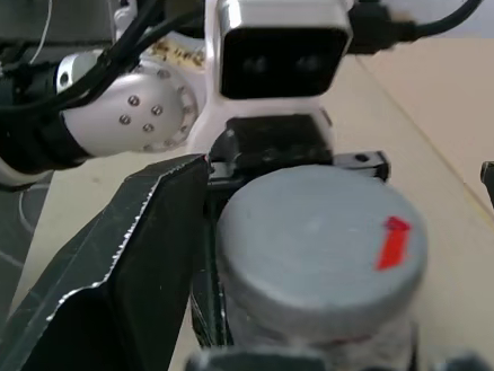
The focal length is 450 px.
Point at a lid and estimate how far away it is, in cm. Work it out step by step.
Location: (323, 246)
Endpoints: (218, 253), (426, 253)
Apparent size = 426 − 218 = 208 px
Real size ≈ 4.5 cm
Depth = focal length × real size ÷ apparent size = 450 × 4.5 ÷ 208 = 9.7 cm
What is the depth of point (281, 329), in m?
0.085
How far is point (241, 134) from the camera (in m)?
0.157
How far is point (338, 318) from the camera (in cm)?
8.3
